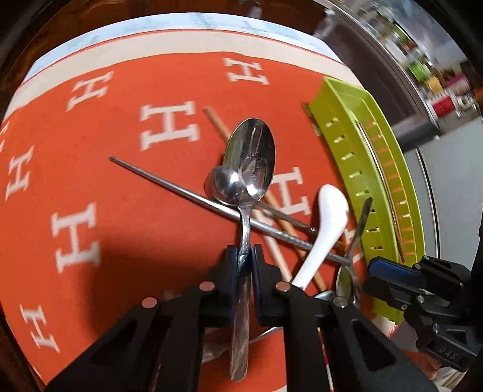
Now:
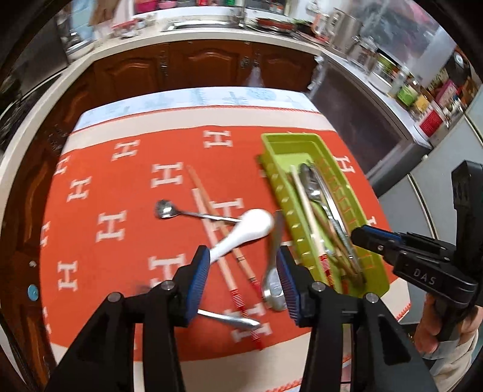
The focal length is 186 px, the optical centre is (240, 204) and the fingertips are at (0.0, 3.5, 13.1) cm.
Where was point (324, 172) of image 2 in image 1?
[372, 138]
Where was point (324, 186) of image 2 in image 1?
[375, 157]
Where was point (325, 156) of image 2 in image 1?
[378, 120]
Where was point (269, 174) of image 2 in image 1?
[326, 133]
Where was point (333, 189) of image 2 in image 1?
[384, 163]
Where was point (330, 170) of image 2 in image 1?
[382, 139]
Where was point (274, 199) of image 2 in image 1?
[337, 171]
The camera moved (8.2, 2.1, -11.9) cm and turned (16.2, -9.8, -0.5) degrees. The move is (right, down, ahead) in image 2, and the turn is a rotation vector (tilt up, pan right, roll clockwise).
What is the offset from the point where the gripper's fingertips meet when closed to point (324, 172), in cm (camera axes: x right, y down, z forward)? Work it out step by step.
Match in image 1: (372, 138)
Lens distortion: too large to triangulate
Depth by eye ≈ 31.2 cm
Right of the camera ≈ 15.4 cm
Down from the camera ≈ -5.9 cm
From the fingertips = (right, down, depth) - fingertips = (15.4, -5.9, 31.2) - (0.0, 3.5, 13.1) = (15.4, -9.4, 18.1) cm
Would closing now pinch that exact spot? no
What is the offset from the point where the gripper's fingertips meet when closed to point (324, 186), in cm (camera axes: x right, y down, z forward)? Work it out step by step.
Match in image 1: (375, 157)
Lens distortion: too large to triangulate
Depth by eye ≈ 30.5 cm
Right of the camera ≈ 15.0 cm
Down from the camera ≈ -3.2 cm
From the fingertips = (right, down, depth) - fingertips = (15.0, -3.2, 30.5) - (0.0, 3.5, 13.1) = (15.0, -6.7, 17.4) cm
Would closing now pinch that exact spot? no
